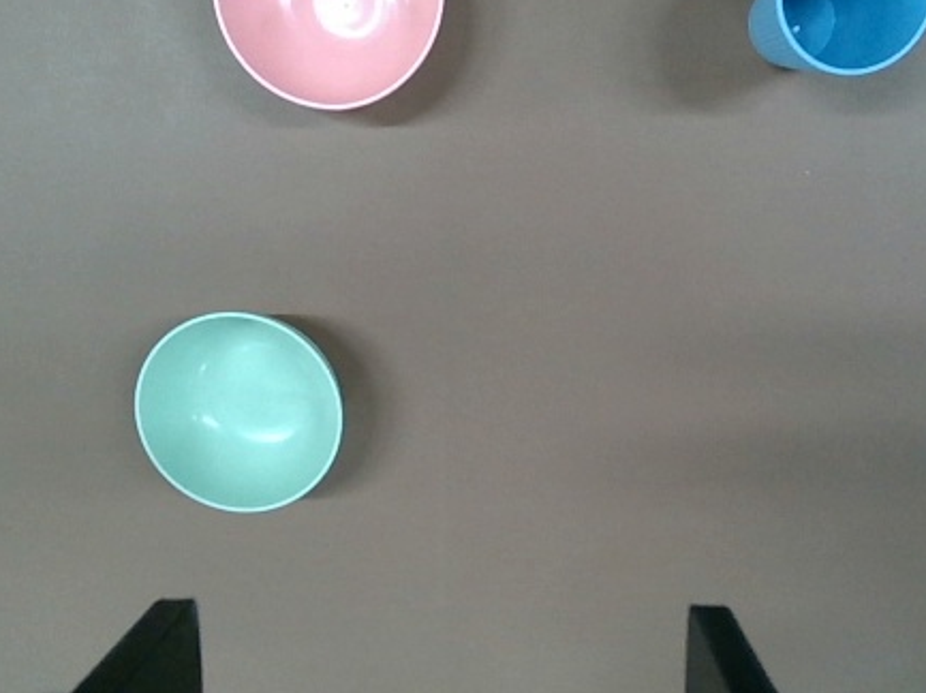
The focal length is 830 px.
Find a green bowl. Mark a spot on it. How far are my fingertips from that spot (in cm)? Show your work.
Where the fingertips would meet: pixel (451, 623), depth ≈ 16.4 cm
Green bowl: pixel (236, 392), depth ≈ 59.0 cm
Ahead = object depth − fingertip depth = 59.0 − 16.4 = 42.6 cm
Right of the fingertips ≈ -18.2 cm
Down from the fingertips ≈ -0.9 cm
Distance = √(ahead² + right² + down²) = √(42.6² + (-18.2)² + (-0.9)²) = 46.3 cm
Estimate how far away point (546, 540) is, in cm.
61.3
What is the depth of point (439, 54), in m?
0.54
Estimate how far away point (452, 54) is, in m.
0.54
